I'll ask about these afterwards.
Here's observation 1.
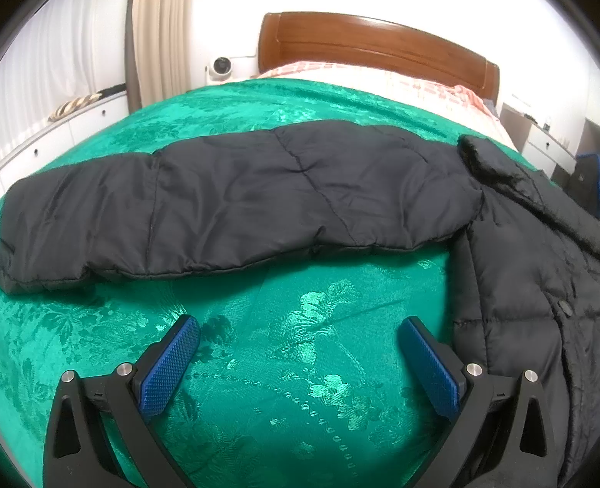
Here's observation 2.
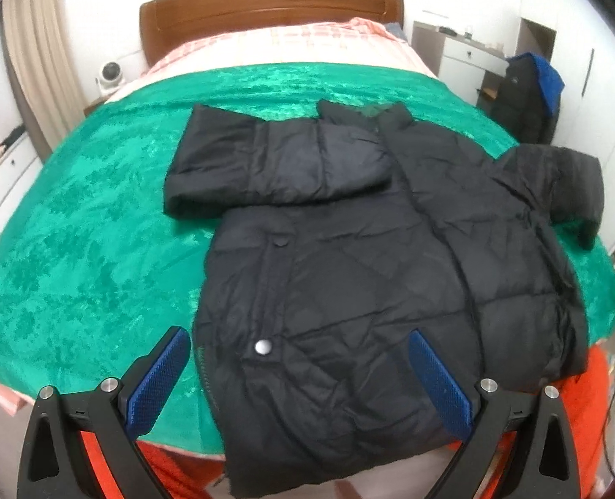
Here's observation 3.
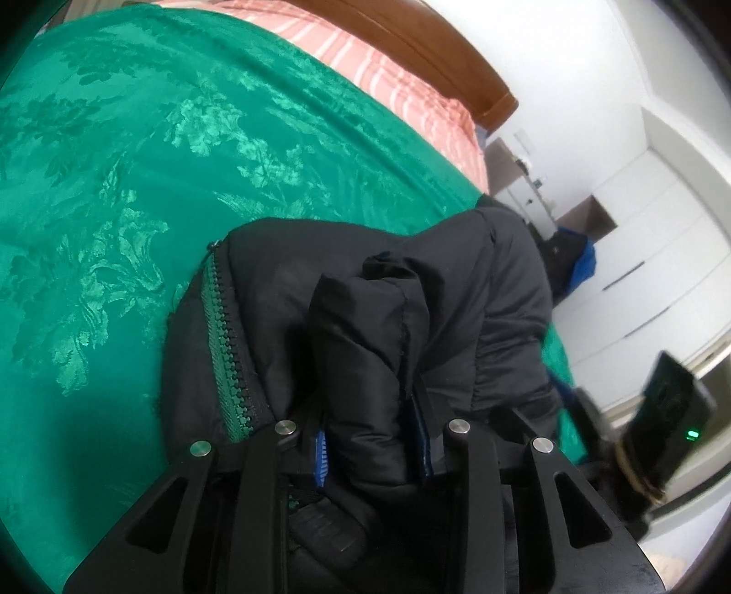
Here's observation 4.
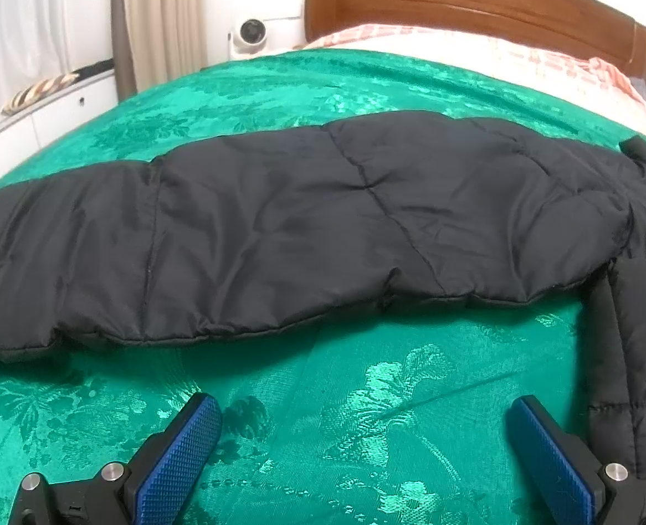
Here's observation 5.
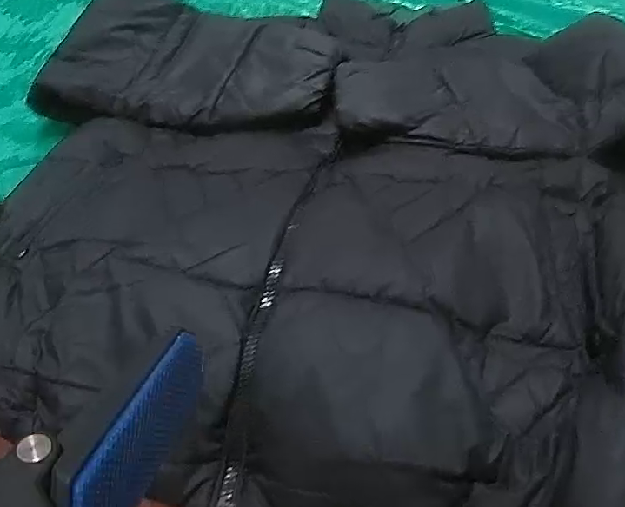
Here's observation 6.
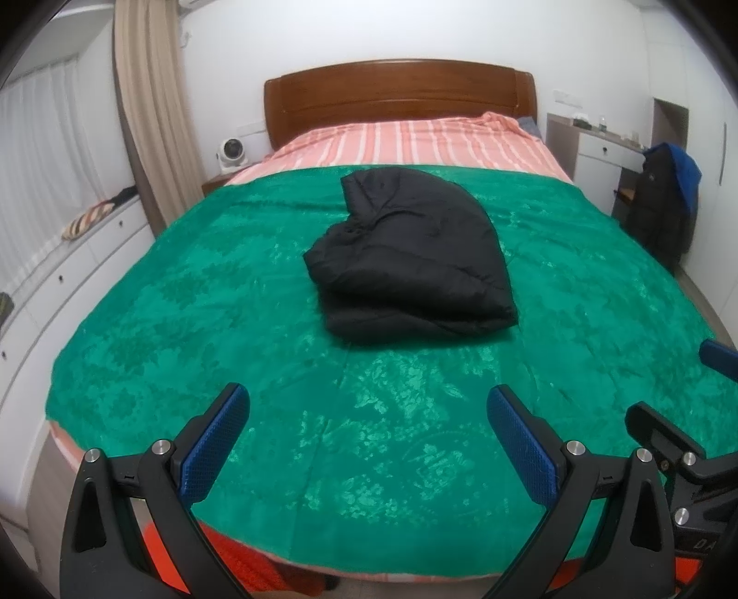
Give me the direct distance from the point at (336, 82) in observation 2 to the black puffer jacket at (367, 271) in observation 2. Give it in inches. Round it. 30 in
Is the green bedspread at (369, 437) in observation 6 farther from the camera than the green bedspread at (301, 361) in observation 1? Yes
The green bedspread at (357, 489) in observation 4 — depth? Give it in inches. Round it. 3 in
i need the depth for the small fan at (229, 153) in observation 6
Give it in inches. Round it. 67 in
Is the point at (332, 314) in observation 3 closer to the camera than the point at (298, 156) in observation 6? Yes
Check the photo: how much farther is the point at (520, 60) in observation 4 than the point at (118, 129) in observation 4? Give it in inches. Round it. 28 in
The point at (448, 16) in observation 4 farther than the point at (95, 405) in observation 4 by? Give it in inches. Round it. 46 in
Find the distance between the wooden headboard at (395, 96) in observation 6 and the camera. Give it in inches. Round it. 57 in
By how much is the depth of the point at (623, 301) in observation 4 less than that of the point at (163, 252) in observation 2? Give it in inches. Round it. 8 in
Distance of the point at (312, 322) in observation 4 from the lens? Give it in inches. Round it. 4 in
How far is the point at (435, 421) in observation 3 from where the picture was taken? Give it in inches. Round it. 3 in
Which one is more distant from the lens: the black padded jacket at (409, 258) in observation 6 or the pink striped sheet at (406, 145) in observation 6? The pink striped sheet
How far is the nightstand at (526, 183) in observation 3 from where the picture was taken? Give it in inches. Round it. 57 in
